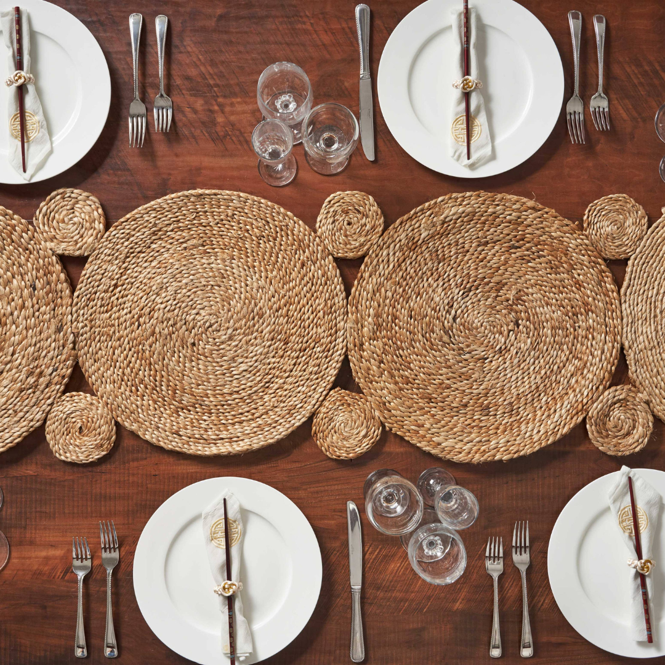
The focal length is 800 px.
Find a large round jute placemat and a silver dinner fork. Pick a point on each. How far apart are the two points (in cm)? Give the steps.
Large round jute placemat: pixel (211, 322), depth ~ 119.5 cm
Silver dinner fork: pixel (523, 566), depth ~ 121.2 cm
Offset in the image plane ~ 60.0 cm
Depth offset = 121.2 - 119.5 = 1.7 cm
Total distance = sqrt(offset in the image plane**2 + depth offset**2) = sqrt(60.0**2 + 1.7**2) = 60.0 cm
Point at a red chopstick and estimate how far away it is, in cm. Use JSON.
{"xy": [21, 88], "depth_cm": 117.3}
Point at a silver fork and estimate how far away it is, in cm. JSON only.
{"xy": [109, 566], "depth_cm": 119.6}
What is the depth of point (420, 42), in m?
1.198
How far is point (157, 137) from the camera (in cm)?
120.9
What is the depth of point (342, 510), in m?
1.217
